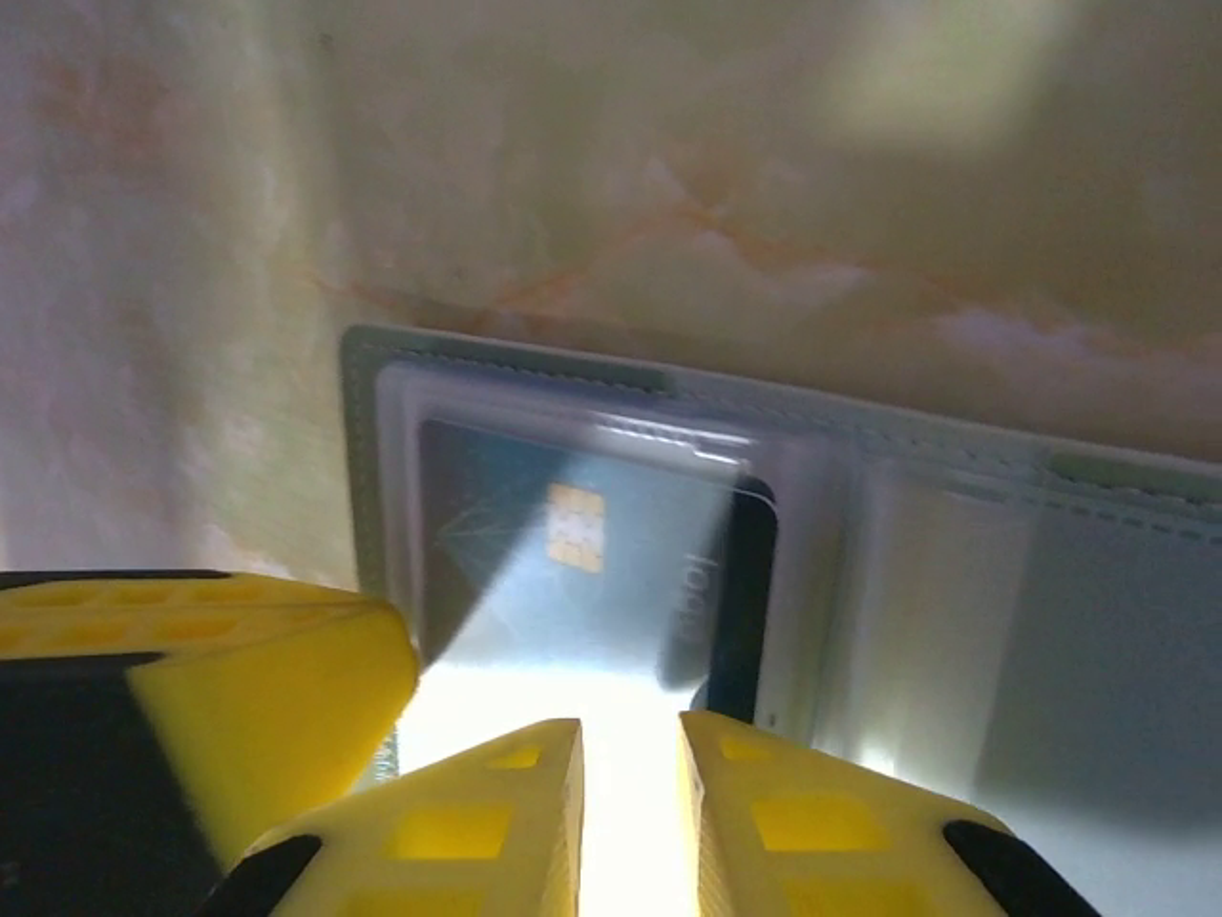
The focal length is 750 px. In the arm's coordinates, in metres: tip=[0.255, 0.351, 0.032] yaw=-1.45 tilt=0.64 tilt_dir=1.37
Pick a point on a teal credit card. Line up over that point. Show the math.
Teal credit card: at (573, 554)
Spot straight below the gripper: (656, 726)
Error right in the image ≈ -0.011 m
Error up in the image ≈ 0.023 m
Image right, in the arm's axes = (cos(yaw), sin(yaw)) = (cos(-1.45), sin(-1.45)) = (0.121, -0.993)
Image up, in the arm's axes = (-sin(yaw), cos(yaw)) = (0.993, 0.121)
Move = error right × image right + error up × image up = -0.011 × (0.121, -0.993) + 0.023 × (0.993, 0.121) = (0.022, 0.014) m
Goal = tip + move = (0.255, 0.351) + (0.022, 0.014) = (0.277, 0.365) m
Length of the move = √(0.022² + 0.014²) = 0.026 m
Lined up before the move (within 0.02 m)? 0.026 ≥ 0.02, so no
